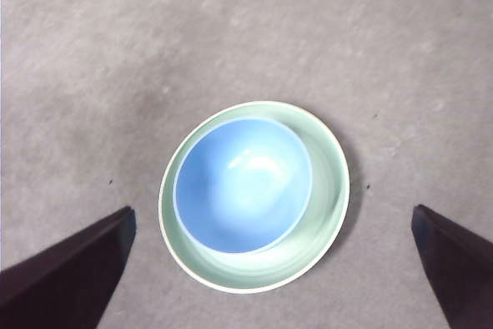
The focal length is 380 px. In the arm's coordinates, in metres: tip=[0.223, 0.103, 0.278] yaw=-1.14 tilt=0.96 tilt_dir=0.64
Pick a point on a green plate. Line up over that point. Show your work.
Green plate: pixel (247, 272)
Where the gripper would land: (355, 311)
Error right in the image ≈ -0.099 m
Error up in the image ≈ 0.036 m
Image right, in the arm's axes = (cos(yaw), sin(yaw)) = (cos(-1.14), sin(-1.14)) = (0.418, -0.909)
Image up, in the arm's axes = (-sin(yaw), cos(yaw)) = (0.909, 0.418)
Move = error right * image right + error up * image up = -0.099 * (0.418, -0.909) + 0.036 * (0.909, 0.418) = (-0.009, 0.105) m
Target = tip + move = (0.223, 0.103) + (-0.009, 0.105) = (0.214, 0.208) m
Length of the move = sqrt((-0.009)^2 + 0.105^2) = 0.105 m
Lined up already (within 0.02 m)? 0.105 >= 0.02, so no
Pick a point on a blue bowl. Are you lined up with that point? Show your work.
Blue bowl: pixel (243, 180)
Where the gripper would land: (355, 311)
Error right in the image ≈ -0.104 m
Error up in the image ≈ 0.129 m
Image right, in the arm's axes = (cos(yaw), sin(yaw)) = (cos(-1.14), sin(-1.14)) = (0.418, -0.909)
Image up, in the arm's axes = (-sin(yaw), cos(yaw)) = (0.909, 0.418)
Move = error right * image right + error up * image up = -0.104 * (0.418, -0.909) + 0.129 * (0.909, 0.418) = (0.074, 0.148) m
Target = tip + move = (0.223, 0.103) + (0.074, 0.148) = (0.297, 0.251) m
Length of the move = sqrt(0.074^2 + 0.148^2) = 0.165 m
Lined up (within 0.02 m)? 0.165 >= 0.02, so no
